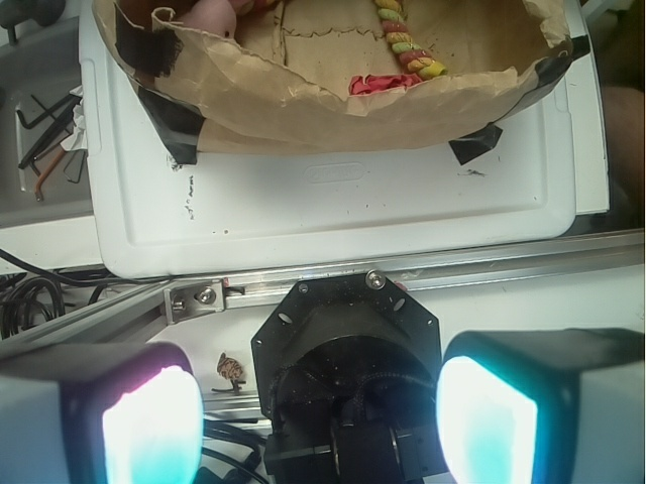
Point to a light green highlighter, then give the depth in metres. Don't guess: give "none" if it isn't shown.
none
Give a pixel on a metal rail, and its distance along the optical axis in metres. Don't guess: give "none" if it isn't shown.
(264, 289), 0.27 metres
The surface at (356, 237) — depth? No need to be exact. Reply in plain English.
It's 0.26 metres away.
